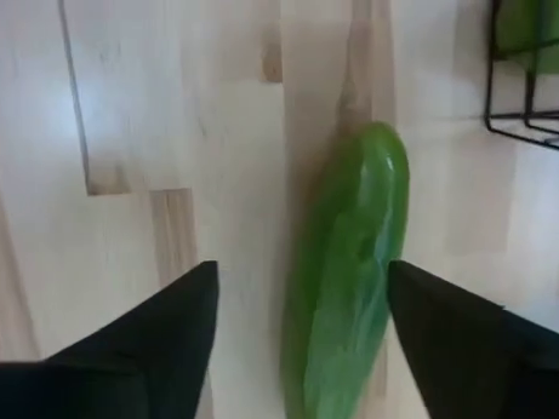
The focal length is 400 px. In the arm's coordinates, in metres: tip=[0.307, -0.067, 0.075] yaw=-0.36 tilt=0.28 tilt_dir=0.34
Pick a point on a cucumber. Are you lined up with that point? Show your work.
Cucumber: at (352, 237)
Where the gripper would land: (260, 222)
Error right in the image ~ 0.032 m
Error up in the image ~ -0.001 m
Image right, in the arm's axes = (cos(yaw), sin(yaw)) = (cos(-0.36), sin(-0.36)) = (0.936, -0.352)
Image up, in the arm's axes = (-sin(yaw), cos(yaw)) = (0.352, 0.936)
Move = error right * image right + error up * image up = 0.032 * (0.936, -0.352) + (-0.001) * (0.352, 0.936) = (0.030, -0.012) m
Goal = tip + move = (0.307, -0.067) + (0.030, -0.012) = (0.337, -0.079) m
Length of the move = sqrt(0.030**2 + (-0.012)**2) = 0.032 m
Lined up (within 0.02 m)? 0.032 >= 0.02, so no
